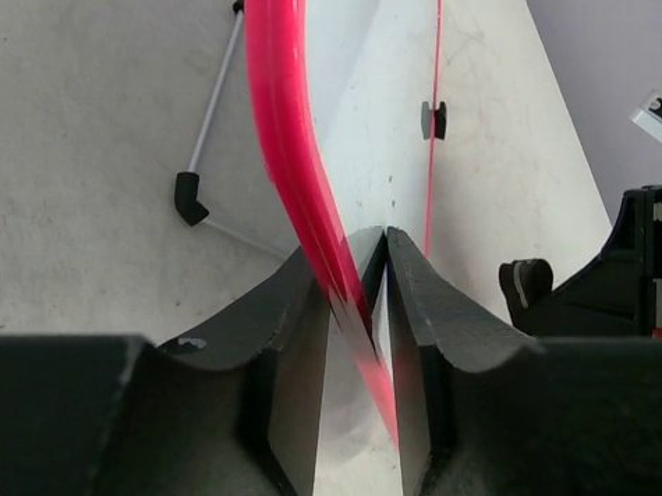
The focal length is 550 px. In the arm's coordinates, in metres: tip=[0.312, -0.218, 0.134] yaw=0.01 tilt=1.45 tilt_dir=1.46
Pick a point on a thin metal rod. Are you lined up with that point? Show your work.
Thin metal rod: at (197, 155)
Where the gripper would land, going straight down: (146, 327)
Error right in the picture ≈ 0.009 m
Error up in the picture ≈ 0.088 m
Picture right, in the arm's axes = (cos(yaw), sin(yaw)) = (cos(0.01), sin(0.01)) = (1.000, 0.010)
Picture up, in the arm's axes = (-sin(yaw), cos(yaw)) = (-0.010, 1.000)
Move = error right × picture right + error up × picture up = 0.009 × (1.000, 0.010) + 0.088 × (-0.010, 1.000) = (0.008, 0.088) m
Goal = tip + move = (0.312, -0.218) + (0.008, 0.088) = (0.320, -0.130) m
Distance to move = √(0.008² + 0.088²) = 0.088 m
Lined up (within 0.02 m)? 0.088 ≥ 0.02, so no
